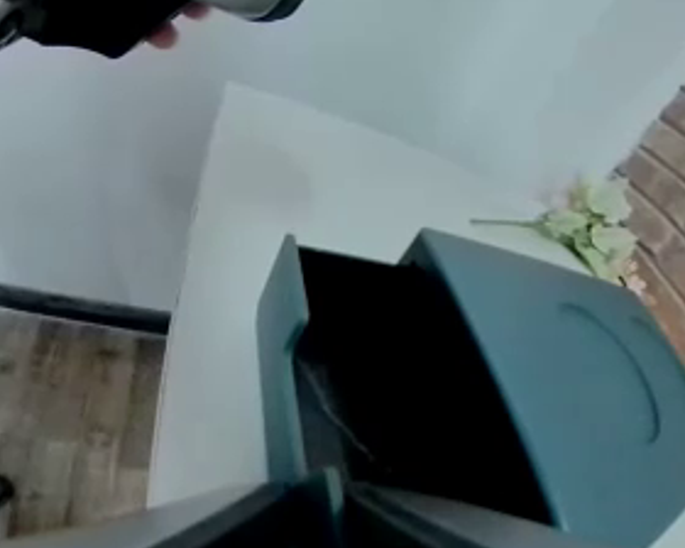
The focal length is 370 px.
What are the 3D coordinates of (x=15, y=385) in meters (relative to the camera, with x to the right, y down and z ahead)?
(-0.784, 0.257, 0.669)

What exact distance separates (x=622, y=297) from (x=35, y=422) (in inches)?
41.31

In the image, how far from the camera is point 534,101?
1.602ft

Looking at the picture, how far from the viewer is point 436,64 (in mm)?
562

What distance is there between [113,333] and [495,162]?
3.186ft

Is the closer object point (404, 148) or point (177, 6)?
point (177, 6)

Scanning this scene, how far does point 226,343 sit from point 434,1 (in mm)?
592

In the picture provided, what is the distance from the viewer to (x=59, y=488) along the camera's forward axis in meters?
0.584

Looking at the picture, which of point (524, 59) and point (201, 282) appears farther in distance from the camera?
point (524, 59)

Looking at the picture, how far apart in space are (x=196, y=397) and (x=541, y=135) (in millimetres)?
593

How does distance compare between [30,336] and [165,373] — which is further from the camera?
[30,336]

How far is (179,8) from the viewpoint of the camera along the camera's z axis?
0.444 ft

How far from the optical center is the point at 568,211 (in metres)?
0.462

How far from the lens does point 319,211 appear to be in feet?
0.891

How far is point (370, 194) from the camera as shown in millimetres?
328

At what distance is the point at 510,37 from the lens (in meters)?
0.509

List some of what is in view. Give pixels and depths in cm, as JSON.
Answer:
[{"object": "drawer", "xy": [365, 377], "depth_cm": 16.5}]

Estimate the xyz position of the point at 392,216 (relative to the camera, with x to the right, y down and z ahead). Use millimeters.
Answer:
(43, -50, 317)
